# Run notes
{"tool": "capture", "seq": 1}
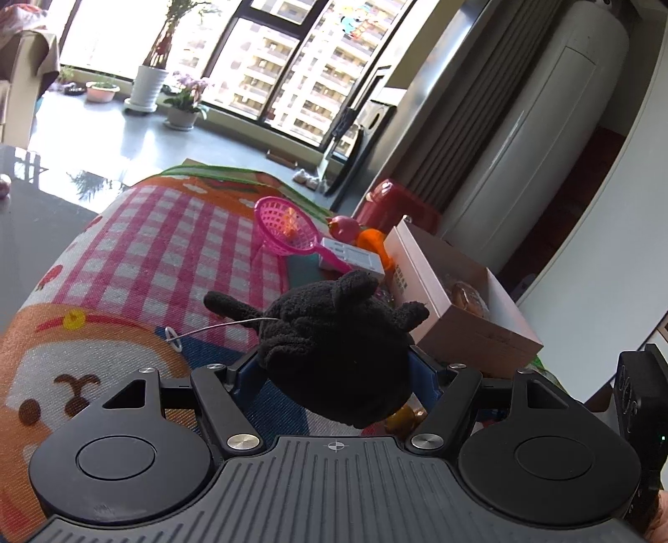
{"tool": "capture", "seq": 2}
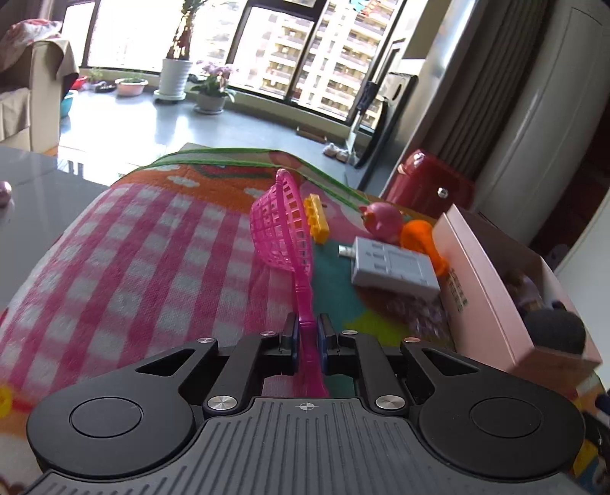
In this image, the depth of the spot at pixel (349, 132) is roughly 259.6cm.
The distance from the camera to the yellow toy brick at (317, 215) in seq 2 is 27.1cm.
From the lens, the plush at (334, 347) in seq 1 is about 11.5cm away.
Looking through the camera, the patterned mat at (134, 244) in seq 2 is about 17.3cm away.
